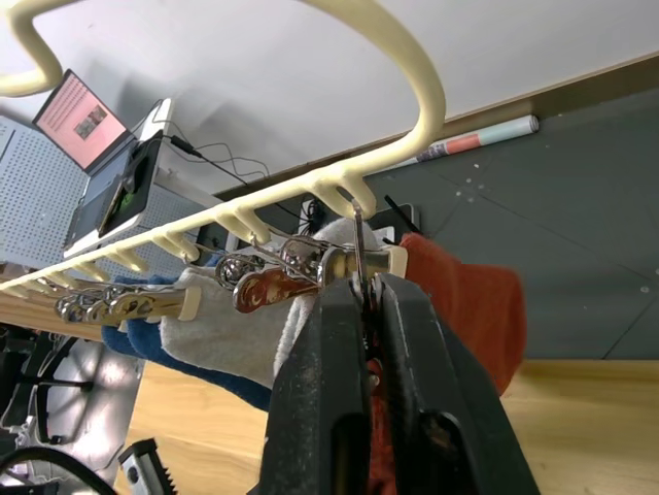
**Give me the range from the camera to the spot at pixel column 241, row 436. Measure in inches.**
17.3 inches.

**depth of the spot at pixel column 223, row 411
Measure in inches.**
18.4 inches.

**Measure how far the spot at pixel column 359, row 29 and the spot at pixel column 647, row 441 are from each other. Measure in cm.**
28.5 centimetres.

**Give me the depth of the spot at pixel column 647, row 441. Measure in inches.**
9.2 inches.

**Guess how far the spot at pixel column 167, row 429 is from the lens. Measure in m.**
0.520 metres.

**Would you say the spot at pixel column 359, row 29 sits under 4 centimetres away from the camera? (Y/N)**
N.

